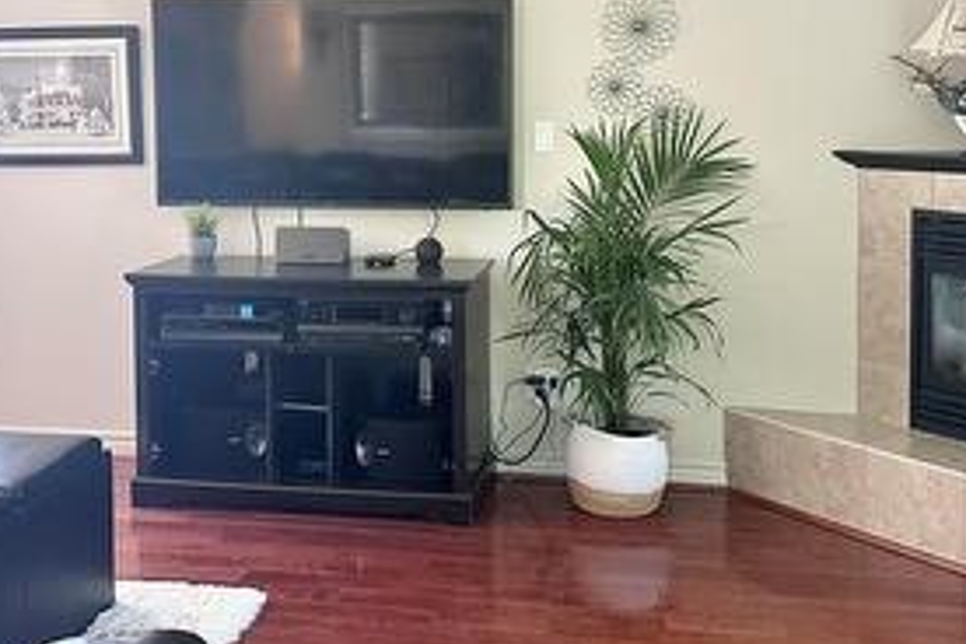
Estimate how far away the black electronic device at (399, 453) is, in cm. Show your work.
Endpoints: (352, 453), (444, 453)
Real size ≈ 31.6 cm
Size in the image = 444 - 352 = 92 px
Focal length ≈ 1170 px
Depth = focal length * real size / size in the image = 1170 * 31.6 / 92 = 401.9 cm
